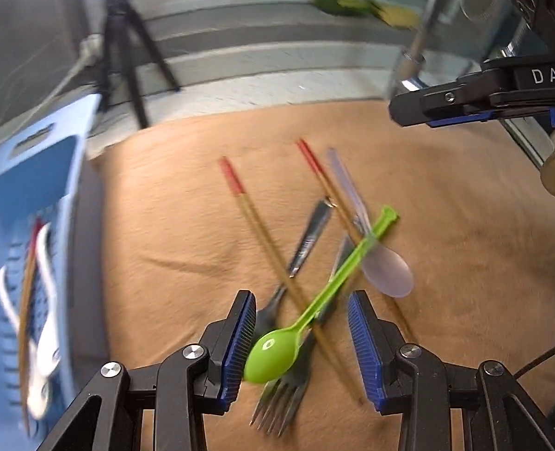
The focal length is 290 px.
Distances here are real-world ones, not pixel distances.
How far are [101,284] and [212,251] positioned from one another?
0.321ft

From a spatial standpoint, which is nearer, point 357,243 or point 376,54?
point 357,243

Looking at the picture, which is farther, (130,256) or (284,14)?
(284,14)

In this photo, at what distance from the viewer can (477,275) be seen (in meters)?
0.205

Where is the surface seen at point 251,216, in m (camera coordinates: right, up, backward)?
(-0.020, 0.007, -0.222)

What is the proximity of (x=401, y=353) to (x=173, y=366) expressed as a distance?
6.6 centimetres

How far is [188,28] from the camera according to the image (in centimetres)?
32.5

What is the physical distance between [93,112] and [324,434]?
12.68 inches

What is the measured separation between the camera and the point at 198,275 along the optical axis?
0.650ft

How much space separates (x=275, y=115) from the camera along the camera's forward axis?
284 millimetres

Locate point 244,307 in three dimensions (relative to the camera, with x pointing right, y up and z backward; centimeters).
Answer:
(-1.3, -3.1, -10.6)

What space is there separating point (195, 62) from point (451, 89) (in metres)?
0.358

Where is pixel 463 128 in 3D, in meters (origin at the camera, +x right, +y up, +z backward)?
(0.248, 0.132, -0.309)

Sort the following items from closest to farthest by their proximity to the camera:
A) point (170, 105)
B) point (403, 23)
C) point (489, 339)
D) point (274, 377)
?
point (274, 377)
point (489, 339)
point (170, 105)
point (403, 23)

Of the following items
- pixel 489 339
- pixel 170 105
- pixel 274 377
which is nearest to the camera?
pixel 274 377

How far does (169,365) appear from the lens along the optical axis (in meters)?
0.071

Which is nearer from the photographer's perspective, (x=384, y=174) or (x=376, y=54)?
(x=384, y=174)

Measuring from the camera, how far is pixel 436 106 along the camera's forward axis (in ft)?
0.403

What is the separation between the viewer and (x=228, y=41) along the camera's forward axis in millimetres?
350

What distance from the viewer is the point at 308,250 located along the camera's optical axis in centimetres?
21.5

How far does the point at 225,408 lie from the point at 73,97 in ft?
1.465

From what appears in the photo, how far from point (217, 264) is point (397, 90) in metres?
0.318

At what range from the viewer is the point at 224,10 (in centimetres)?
36.8
